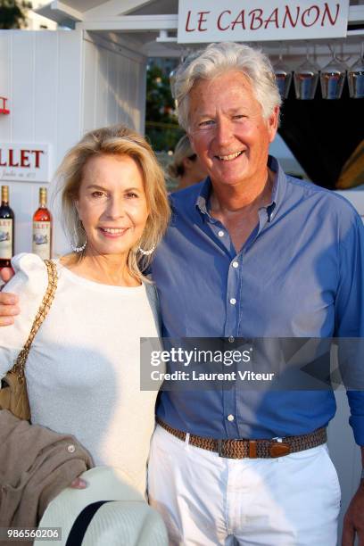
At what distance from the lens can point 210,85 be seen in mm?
1854

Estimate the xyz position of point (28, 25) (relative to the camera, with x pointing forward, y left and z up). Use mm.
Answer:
(19141, 4708, 7618)

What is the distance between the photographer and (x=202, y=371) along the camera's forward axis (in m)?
1.83

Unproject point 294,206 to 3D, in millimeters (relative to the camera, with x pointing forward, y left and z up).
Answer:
(1863, -338, 199)

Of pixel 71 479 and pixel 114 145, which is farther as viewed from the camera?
pixel 114 145

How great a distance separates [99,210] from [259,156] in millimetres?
512

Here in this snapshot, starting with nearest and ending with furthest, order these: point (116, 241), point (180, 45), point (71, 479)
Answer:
point (71, 479) → point (116, 241) → point (180, 45)

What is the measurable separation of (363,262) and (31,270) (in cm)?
94

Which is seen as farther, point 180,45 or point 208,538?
point 180,45

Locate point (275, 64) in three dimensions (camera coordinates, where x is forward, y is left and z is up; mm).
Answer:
(3566, -535, 1194)

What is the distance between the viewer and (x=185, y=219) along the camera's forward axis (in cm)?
201

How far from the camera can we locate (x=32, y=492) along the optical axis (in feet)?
4.87

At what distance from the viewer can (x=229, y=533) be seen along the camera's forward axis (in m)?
1.81

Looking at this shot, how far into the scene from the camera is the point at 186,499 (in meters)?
1.83

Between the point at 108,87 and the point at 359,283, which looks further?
the point at 108,87

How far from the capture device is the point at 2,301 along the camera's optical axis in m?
1.61

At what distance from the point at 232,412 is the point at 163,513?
396mm

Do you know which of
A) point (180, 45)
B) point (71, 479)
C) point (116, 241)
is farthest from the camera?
point (180, 45)

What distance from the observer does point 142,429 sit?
1831 mm

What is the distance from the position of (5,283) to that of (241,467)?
0.86m

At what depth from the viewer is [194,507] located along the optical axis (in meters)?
1.83

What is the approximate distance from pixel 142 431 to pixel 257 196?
2.61 feet

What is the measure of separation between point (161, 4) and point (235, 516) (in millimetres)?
2758
